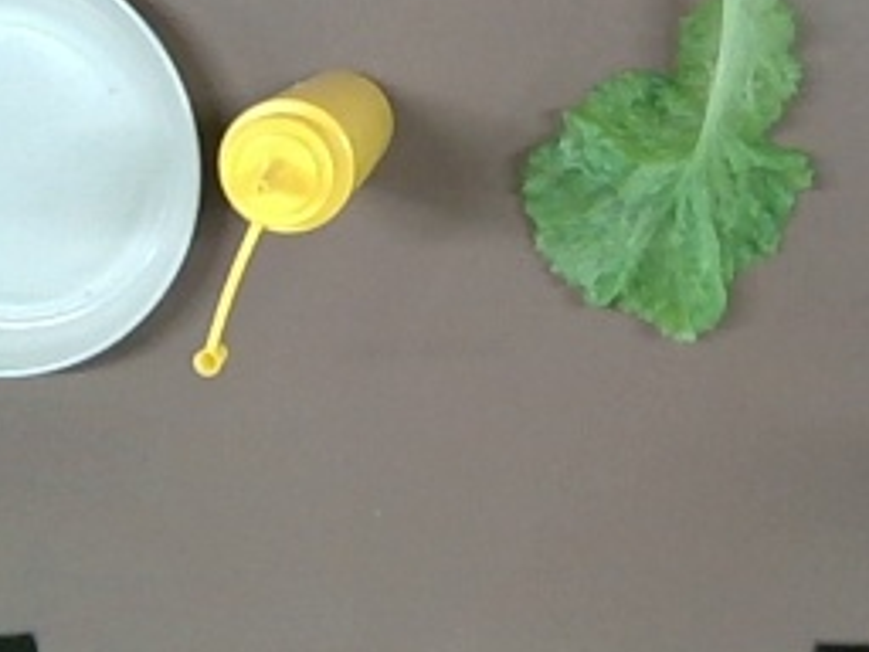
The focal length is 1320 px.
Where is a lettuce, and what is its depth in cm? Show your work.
Location: (677, 168)
Endpoints: (571, 289), (801, 58)
Apparent size = sqrt((801 - 571)^2 + (289 - 58)^2) = 326 px
Physical size: about 14.4 cm
Distance = focal length * physical size / apparent size = 1320 * 14.4 / 326 = 58.3 cm
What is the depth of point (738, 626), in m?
0.633
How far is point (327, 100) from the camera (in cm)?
49.2
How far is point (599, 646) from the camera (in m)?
0.637
